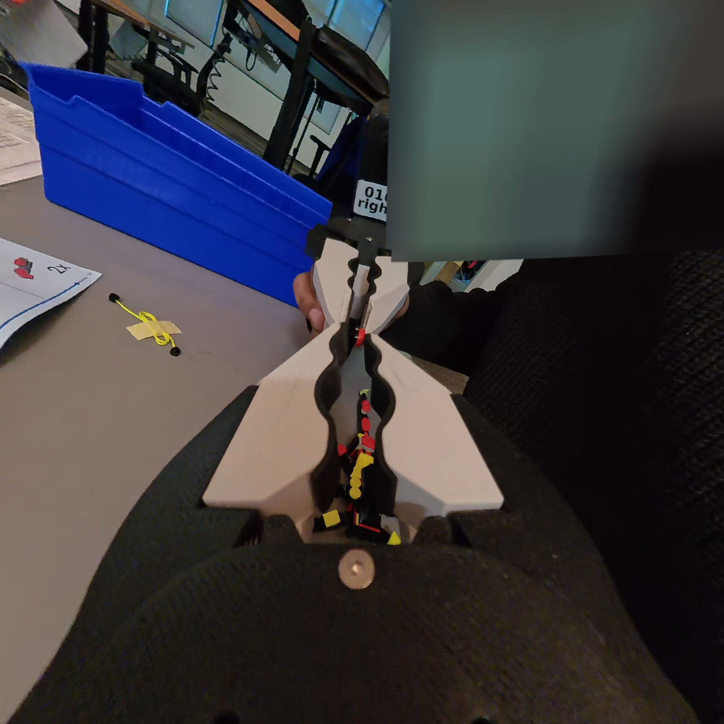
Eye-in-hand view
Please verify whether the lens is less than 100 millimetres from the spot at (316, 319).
nope
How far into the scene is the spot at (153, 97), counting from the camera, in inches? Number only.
105.6
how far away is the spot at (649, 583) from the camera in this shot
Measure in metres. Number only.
0.142
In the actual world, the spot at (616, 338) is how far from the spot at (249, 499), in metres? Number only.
0.215
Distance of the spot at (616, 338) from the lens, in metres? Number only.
0.181
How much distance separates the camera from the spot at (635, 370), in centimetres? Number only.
16.6
